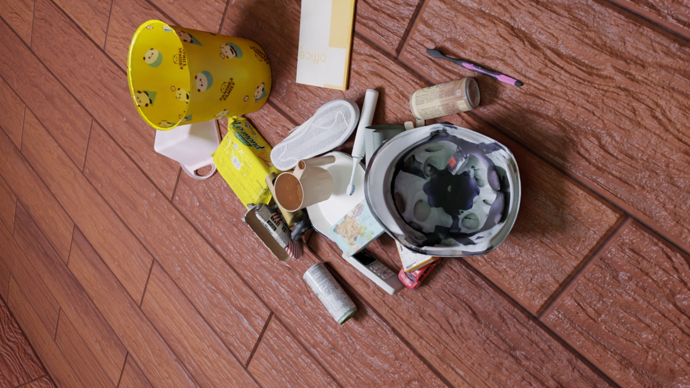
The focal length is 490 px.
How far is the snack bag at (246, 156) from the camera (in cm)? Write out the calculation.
Endpoints: (229, 117), (268, 204)
True size ~ 24.1 cm
Size in the image = sqrt((268 - 229)**2 + (204 - 117)**2) = 95 px
Depth = focal length * true size / size in the image = 490 * 24.1 / 95 = 124.3 cm
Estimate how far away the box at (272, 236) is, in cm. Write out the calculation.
Endpoints: (252, 205), (297, 259)
True size ~ 16.5 cm
Size in the image = sqrt((297 - 252)**2 + (259 - 205)**2) = 70 px
Depth = focal length * true size / size in the image = 490 * 16.5 / 70 = 115.5 cm
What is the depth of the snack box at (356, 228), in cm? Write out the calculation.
Endpoints: (337, 244), (373, 216)
True size ~ 9.4 cm
Size in the image = sqrt((373 - 337)**2 + (244 - 216)**2) = 46 px
Depth = focal length * true size / size in the image = 490 * 9.4 / 46 = 100.1 cm
